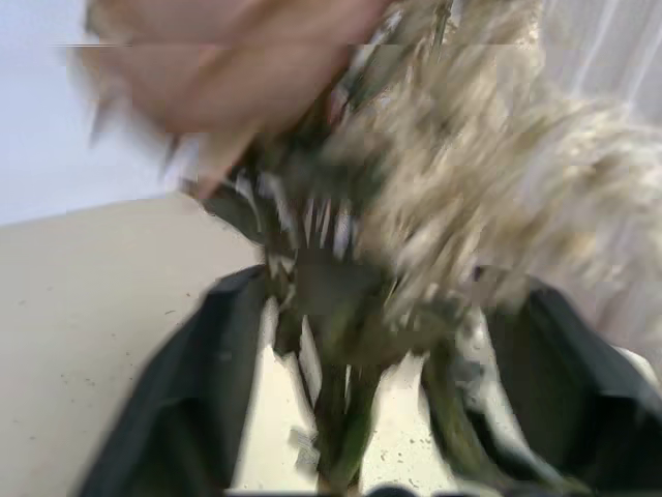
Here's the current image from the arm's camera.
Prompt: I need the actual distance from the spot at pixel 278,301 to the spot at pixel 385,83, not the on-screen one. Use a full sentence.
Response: The estimated distance from the spot at pixel 385,83 to the spot at pixel 278,301 is 2.4in.

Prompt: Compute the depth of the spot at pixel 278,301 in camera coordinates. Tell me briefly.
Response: The depth of the spot at pixel 278,301 is 4.3in.

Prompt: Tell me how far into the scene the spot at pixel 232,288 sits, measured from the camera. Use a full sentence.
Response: From the viewpoint of this photo, the spot at pixel 232,288 is 3.6in away.

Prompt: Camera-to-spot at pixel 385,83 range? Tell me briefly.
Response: The spot at pixel 385,83 sits 3.3in from the camera.

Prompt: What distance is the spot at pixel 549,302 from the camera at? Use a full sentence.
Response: The z-distance from the camera to the spot at pixel 549,302 is 3.1in.

